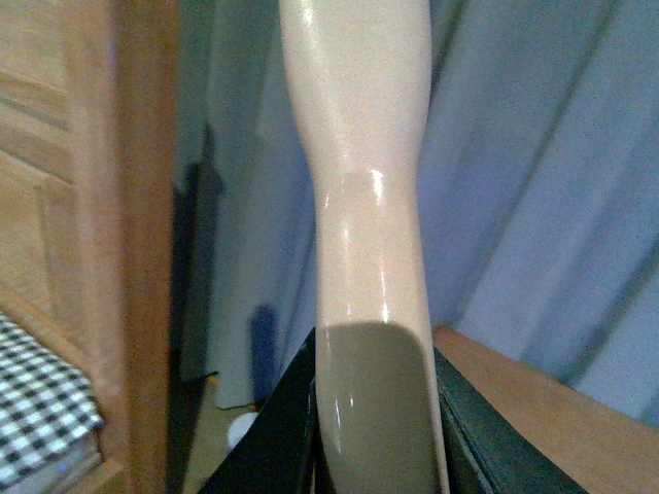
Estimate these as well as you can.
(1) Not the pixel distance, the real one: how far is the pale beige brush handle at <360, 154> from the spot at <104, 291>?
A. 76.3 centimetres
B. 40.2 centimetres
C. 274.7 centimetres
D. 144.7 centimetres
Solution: B. 40.2 centimetres
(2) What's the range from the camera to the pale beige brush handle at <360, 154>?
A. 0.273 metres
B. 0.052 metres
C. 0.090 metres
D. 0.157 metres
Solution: C. 0.090 metres
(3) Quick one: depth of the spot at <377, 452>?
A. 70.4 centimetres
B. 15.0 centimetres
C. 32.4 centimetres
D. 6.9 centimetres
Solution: D. 6.9 centimetres
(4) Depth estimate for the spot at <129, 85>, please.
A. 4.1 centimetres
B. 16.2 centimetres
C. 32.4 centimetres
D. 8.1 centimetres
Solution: C. 32.4 centimetres
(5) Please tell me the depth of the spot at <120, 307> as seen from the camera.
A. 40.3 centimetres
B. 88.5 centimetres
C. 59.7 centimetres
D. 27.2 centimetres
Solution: A. 40.3 centimetres
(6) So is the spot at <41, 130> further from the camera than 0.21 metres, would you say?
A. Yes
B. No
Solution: A. Yes
